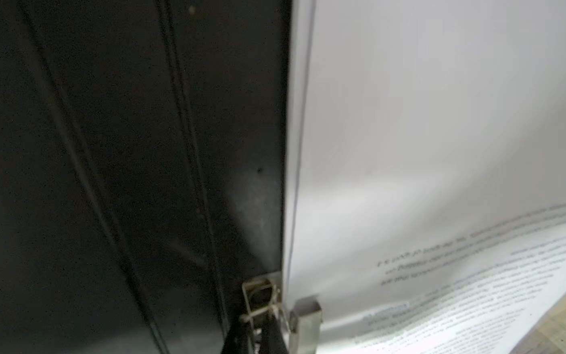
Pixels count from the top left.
Estimate the camera's range to the spot at pixel <249, 2>. (Unit: mm) No need to be exact.
About 47 mm
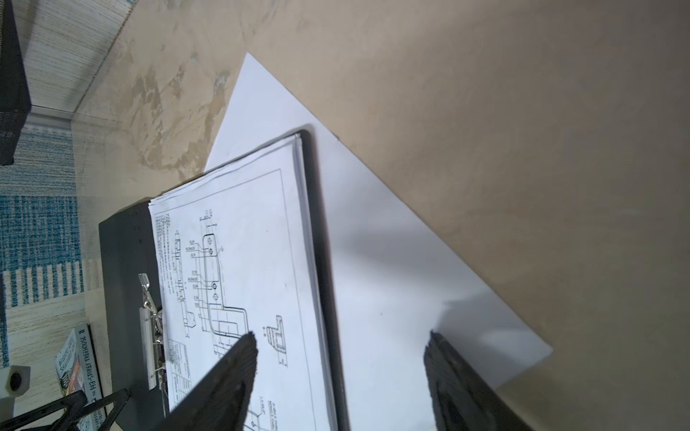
Estimate the camera's range to the spot at pixel <349, 69>. (Unit: mm) No need to be exact.
About 118 mm
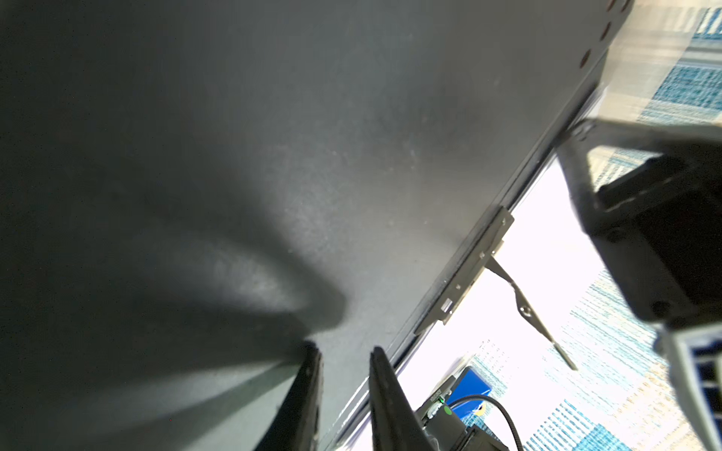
Estimate the camera's range to the spot at pixel <527, 95>. (Unit: mm) No need to be exact.
About 91 mm
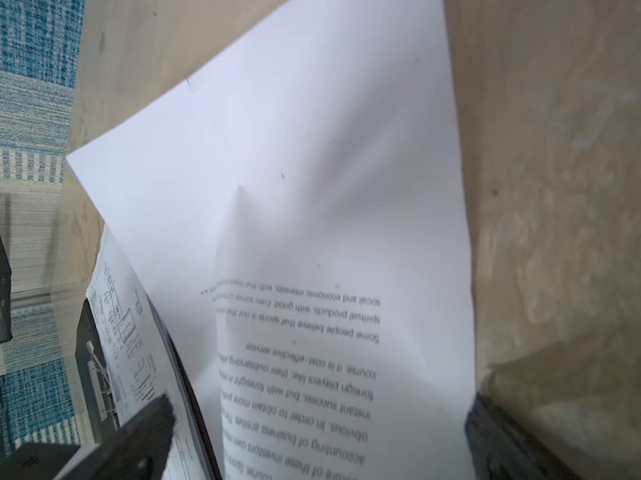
Estimate the camera's range to the spot at pixel <456, 156>. (Unit: mm) No need to be exact.
About 94 mm
